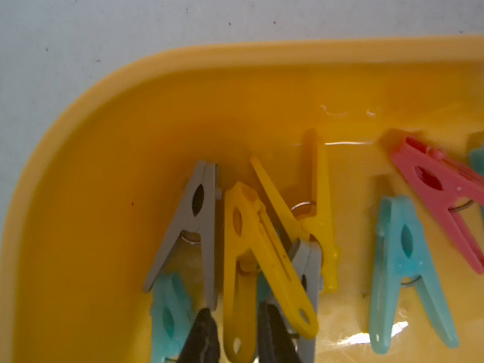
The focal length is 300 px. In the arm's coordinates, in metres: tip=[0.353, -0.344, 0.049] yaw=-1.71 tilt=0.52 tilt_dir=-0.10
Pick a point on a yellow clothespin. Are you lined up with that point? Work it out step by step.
Yellow clothespin: at (244, 251)
Spot straight below the gripper: (227, 317)
Offset right in the picture ≈ 0.006 m
Offset up in the picture ≈ 0.017 m
Picture right, in the arm's axes = (cos(yaw), sin(yaw)) = (cos(-1.71), sin(-1.71)) = (-0.139, -0.990)
Picture up, in the arm's axes = (-sin(yaw), cos(yaw)) = (0.990, -0.139)
Move = offset right × picture right + offset up × picture up = 0.006 × (-0.139, -0.990) + 0.017 × (0.990, -0.139) = (0.016, -0.008) m
Target = tip + move = (0.353, -0.344) + (0.016, -0.008) = (0.369, -0.352) m
Length of the move = √(0.016² + (-0.008)²) = 0.018 m
Lined up (within 0.02 m)? 0.018 < 0.02, so yes
